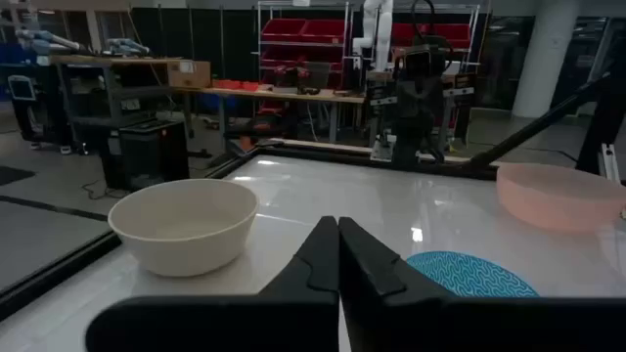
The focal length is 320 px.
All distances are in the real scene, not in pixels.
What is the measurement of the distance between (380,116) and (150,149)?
2.392 m

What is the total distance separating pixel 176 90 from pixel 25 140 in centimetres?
203.7

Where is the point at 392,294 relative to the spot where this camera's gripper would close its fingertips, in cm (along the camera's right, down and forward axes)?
(0.4, 0.2, -5.1)

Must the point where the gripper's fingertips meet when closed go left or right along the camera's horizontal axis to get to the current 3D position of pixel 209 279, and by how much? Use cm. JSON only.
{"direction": "left", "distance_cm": 13.1}

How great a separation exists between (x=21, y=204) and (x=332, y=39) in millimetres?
3264

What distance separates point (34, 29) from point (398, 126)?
13.480 feet

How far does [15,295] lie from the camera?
307 millimetres

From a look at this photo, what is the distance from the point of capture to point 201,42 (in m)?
4.298

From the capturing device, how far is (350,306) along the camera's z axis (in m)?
0.083

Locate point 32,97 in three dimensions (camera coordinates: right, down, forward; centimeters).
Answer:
(-297.1, -86.3, 329.3)

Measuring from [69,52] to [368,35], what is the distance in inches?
119.22

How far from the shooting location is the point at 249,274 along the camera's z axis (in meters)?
0.373

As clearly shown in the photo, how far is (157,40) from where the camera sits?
4409 mm

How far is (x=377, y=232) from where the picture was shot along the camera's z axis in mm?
473

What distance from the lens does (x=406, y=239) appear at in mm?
458

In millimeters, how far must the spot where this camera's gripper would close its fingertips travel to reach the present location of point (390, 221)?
412

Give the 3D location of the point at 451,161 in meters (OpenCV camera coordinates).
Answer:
(0.323, -0.042, 0.750)

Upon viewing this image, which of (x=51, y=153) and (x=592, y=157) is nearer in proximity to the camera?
(x=592, y=157)

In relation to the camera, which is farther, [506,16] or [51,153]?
[506,16]

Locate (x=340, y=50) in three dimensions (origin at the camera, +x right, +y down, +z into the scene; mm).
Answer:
(296, -1503, 3681)

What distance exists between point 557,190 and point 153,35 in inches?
201.41

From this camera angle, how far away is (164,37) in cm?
438.0

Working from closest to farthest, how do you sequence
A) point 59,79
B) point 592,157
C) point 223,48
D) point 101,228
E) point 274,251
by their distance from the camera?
1. point 274,251
2. point 592,157
3. point 101,228
4. point 59,79
5. point 223,48

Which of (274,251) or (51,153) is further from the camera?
(51,153)

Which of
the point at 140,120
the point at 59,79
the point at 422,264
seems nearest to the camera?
the point at 422,264

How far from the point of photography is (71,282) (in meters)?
0.346

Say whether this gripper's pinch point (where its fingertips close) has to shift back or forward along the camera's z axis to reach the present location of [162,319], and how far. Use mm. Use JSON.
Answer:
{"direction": "back", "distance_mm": 75}
